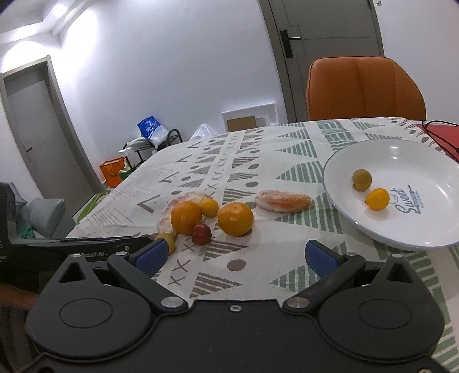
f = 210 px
Prompt: Give me the range from the camera to the orange at [187, 213].
Options: 247 mm | 116 mm | 169 mm
Response: 247 mm

Prompt: would the yellow fruit at [235, 219] be more than 60 mm across
Options: No | Yes
Response: No

Prompt: What is the distance between the camera and the yellow fruit at [235, 219]?
Options: 225 mm | 528 mm | 147 mm | 345 mm
Response: 225 mm

Prompt: What depth would a depth sensor at the camera report for the dull yellow-brown round fruit at [361, 178]?
Options: 225 mm | 455 mm
Response: 225 mm

